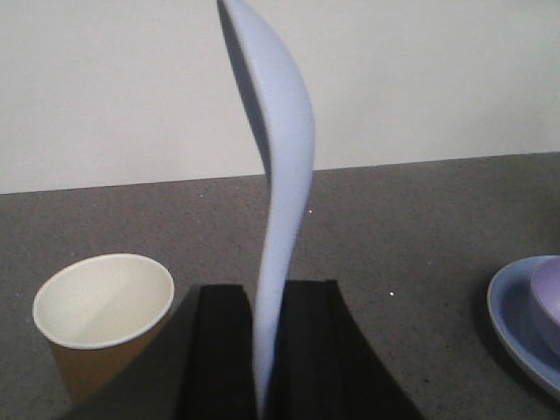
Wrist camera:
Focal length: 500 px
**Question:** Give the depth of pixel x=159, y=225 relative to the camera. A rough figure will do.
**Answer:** 63 centimeters.

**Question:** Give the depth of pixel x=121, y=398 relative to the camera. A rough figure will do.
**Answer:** 7 centimeters.

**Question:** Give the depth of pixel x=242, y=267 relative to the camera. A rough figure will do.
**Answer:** 57 centimeters.

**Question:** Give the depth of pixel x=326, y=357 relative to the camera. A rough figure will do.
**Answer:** 9 centimeters.

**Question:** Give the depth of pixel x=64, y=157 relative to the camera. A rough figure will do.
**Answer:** 68 centimeters.

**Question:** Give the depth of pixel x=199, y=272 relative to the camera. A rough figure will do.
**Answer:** 55 centimeters.

